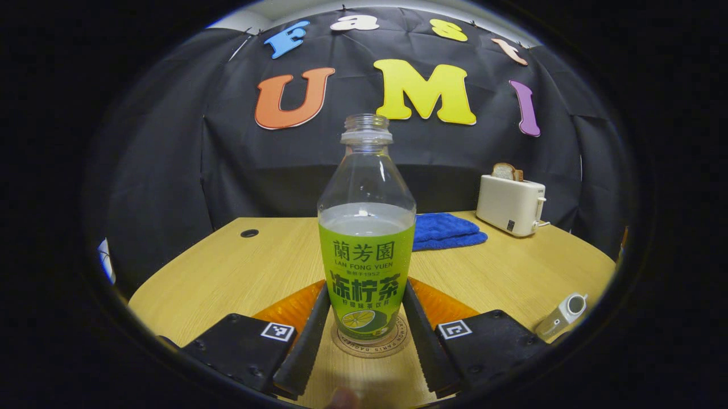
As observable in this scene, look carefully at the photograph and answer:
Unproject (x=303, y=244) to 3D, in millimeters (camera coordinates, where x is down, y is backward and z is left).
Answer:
(83, -349, 123)

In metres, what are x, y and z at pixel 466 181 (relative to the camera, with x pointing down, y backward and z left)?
(-0.096, -0.490, -0.313)

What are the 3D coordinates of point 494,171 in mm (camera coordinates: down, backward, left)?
(-123, -422, -381)

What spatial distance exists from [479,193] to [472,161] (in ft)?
0.379

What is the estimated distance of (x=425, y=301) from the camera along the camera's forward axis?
9.9 centimetres

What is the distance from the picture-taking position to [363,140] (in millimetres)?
86

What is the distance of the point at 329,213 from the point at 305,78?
0.600m

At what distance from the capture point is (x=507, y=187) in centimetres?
34.3

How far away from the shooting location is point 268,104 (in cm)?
43.4

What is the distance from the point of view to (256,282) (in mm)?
217

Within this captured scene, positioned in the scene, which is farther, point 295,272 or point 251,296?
point 295,272

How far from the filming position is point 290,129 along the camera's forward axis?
45.2 cm

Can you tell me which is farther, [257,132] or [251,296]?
[257,132]

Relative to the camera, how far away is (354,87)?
41.5 cm

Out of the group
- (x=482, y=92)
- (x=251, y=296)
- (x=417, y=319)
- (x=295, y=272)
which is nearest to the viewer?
(x=417, y=319)

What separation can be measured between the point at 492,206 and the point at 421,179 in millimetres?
221

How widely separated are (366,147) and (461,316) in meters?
0.119

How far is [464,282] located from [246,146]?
2.224 feet

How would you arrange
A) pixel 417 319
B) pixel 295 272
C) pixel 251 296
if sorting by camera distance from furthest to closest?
1. pixel 295 272
2. pixel 251 296
3. pixel 417 319

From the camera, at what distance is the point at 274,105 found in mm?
436

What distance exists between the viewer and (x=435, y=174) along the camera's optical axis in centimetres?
47.7

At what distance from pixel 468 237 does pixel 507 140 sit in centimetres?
46.7

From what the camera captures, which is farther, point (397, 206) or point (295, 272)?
point (295, 272)
